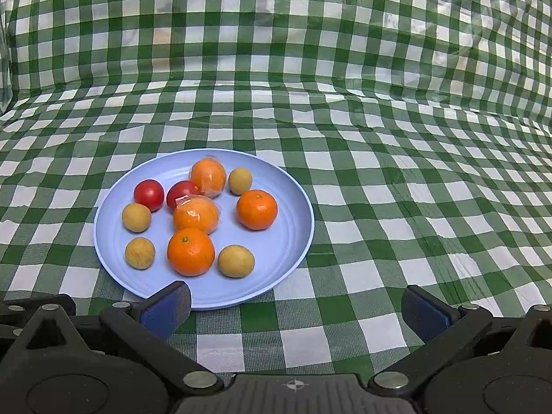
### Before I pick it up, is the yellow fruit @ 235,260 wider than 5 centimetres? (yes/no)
No.

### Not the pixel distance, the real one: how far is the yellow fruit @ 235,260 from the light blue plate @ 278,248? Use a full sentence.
The straight-line distance between the yellow fruit @ 235,260 and the light blue plate @ 278,248 is 4.9 centimetres.

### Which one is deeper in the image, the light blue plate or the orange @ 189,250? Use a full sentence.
Of the orange @ 189,250 and the light blue plate, the one farther from the camera is the light blue plate.

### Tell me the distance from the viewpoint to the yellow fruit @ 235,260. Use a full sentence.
From where the picture was taken, the yellow fruit @ 235,260 is about 24.5 centimetres away.

